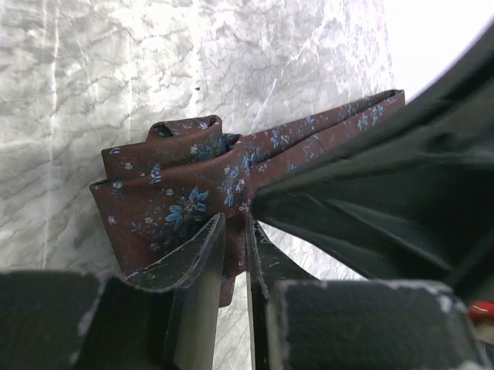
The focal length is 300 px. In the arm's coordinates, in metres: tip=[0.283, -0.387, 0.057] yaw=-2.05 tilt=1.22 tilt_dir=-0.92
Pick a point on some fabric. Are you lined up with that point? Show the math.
Fabric: at (193, 173)
Spot straight below the gripper: (234, 222)
Offset right in the image ≈ -0.028 m
Offset up in the image ≈ 0.021 m
Image right, in the arm's axes = (cos(yaw), sin(yaw)) = (cos(-2.05), sin(-2.05)) = (-0.461, -0.887)
Image up, in the arm's axes = (-sin(yaw), cos(yaw)) = (0.887, -0.461)
Move = offset right × image right + offset up × image up = -0.028 × (-0.461, -0.887) + 0.021 × (0.887, -0.461) = (0.032, 0.015) m
Target = tip + move = (0.283, -0.387) + (0.032, 0.015) = (0.315, -0.372) m
Length of the move = √(0.032² + 0.015²) = 0.035 m
Lined up (within 0.02 m)? 0.035 ≥ 0.02, so no
